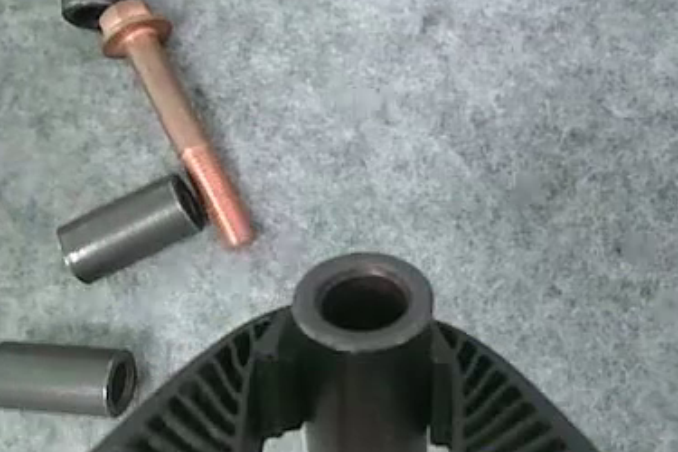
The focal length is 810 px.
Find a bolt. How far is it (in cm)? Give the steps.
Pixel: (134, 33)
Endpoints: (115, 3), (249, 216)
Size in the image = √((249 − 115)² + (216 − 3)²) = 252 px
True size ≈ 6.9 cm
Distance = focal length × true size ÷ size in the image = 810 × 6.9 ÷ 252 = 22.2 cm
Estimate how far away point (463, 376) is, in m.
0.117
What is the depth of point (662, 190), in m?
0.222
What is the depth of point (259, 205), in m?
0.229
